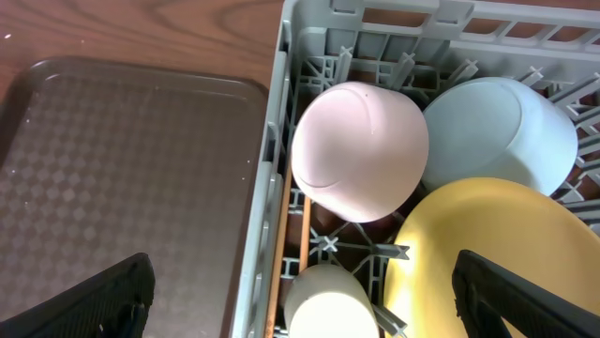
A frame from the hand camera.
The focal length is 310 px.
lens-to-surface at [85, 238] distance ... 312 millimetres
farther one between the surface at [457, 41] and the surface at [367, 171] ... the surface at [457, 41]
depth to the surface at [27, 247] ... 310 millimetres
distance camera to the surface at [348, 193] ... 218 millimetres
